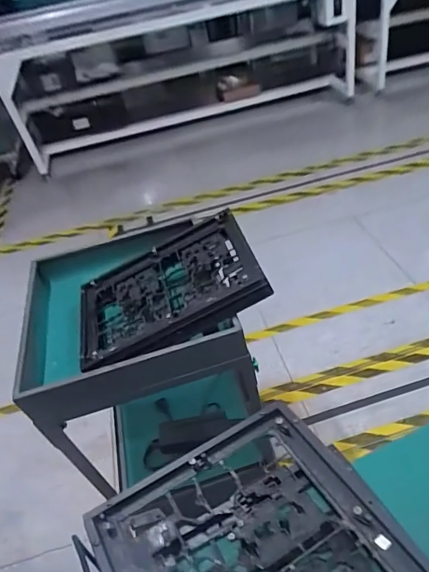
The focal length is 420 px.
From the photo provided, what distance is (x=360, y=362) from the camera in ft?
4.567

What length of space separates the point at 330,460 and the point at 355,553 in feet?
0.332

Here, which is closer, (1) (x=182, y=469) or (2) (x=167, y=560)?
(2) (x=167, y=560)

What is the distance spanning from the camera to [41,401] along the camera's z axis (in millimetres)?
678

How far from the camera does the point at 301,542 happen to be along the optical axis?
13.86 inches

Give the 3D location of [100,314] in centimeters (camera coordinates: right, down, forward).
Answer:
(-22.1, 7.1, 88.6)

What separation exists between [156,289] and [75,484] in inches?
32.85

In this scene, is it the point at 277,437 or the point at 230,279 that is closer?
the point at 277,437

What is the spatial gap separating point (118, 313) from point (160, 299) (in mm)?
100

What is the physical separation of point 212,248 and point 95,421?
858mm

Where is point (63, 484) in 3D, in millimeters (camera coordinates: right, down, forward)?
(-488, 641, 1297)

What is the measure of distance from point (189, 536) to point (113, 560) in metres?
0.078

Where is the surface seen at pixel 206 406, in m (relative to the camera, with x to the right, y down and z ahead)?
(-0.026, 0.352, 1.167)

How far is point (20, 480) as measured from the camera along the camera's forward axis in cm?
134.2

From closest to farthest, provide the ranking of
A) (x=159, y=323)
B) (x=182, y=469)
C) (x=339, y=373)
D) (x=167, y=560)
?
(x=167, y=560), (x=182, y=469), (x=159, y=323), (x=339, y=373)

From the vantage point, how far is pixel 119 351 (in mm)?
723

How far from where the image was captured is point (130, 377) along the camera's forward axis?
700 mm

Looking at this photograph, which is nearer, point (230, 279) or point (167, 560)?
point (167, 560)

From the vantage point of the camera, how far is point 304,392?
4.380 feet

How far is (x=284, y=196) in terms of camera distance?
2.760 m

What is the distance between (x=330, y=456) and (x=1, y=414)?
1486mm

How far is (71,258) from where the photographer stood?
3.492ft

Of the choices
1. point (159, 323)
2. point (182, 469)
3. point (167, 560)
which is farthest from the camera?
point (159, 323)
